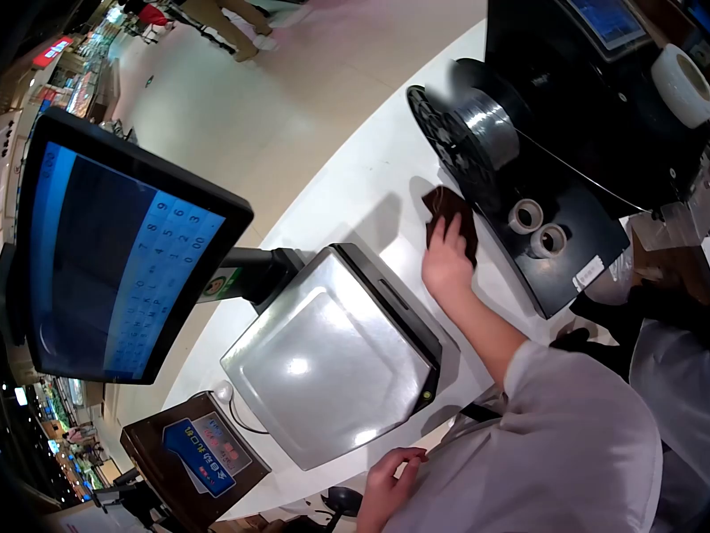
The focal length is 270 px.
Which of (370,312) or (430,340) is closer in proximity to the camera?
(370,312)

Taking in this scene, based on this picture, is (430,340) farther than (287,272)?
No

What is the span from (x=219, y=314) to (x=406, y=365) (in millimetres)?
597

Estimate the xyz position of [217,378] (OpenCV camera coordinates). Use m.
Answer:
(-0.430, 0.347, 0.723)

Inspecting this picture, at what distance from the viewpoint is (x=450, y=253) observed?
451 mm

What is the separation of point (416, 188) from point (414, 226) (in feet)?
0.257

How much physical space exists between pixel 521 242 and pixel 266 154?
1882mm

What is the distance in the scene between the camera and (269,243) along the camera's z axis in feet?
2.079

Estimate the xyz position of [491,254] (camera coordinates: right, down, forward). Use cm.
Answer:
(26.0, -2.3, 47.4)

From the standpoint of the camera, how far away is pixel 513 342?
0.361 m

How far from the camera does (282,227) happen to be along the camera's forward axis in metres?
0.617

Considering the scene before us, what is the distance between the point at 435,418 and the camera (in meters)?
0.506

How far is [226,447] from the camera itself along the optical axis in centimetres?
60.8

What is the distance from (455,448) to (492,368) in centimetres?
15.1

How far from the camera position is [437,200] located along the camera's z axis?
50.2 cm

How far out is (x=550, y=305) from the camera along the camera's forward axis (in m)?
0.386

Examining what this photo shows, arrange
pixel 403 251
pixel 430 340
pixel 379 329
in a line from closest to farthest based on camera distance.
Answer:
pixel 379 329, pixel 430 340, pixel 403 251

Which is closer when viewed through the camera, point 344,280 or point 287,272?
point 344,280

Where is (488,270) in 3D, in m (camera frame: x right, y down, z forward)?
(0.254, 0.008, 0.478)

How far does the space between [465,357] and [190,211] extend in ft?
1.694

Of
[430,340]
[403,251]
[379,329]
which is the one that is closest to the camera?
[379,329]

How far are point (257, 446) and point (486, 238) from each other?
0.854 metres

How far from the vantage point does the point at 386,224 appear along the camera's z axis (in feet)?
1.783
